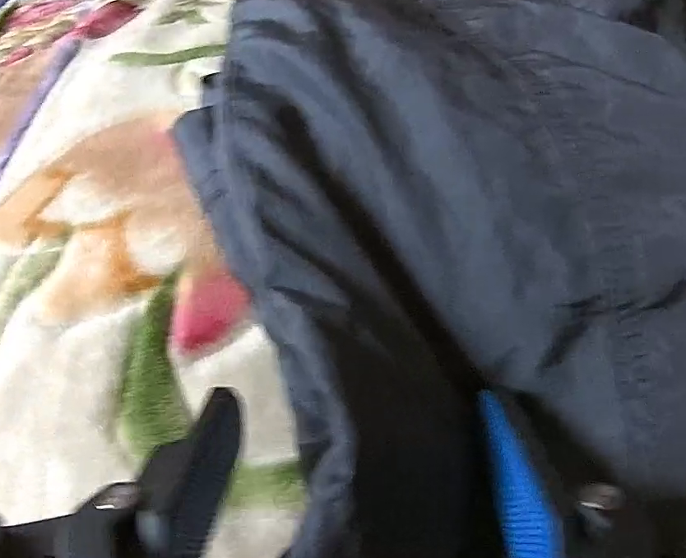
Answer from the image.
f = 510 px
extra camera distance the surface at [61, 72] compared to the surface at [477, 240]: 173 millimetres
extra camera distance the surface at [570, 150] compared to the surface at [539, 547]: 70 millimetres
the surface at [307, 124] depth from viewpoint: 147 millimetres
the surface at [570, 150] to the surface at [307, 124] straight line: 80 millimetres
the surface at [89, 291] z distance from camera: 161 millimetres
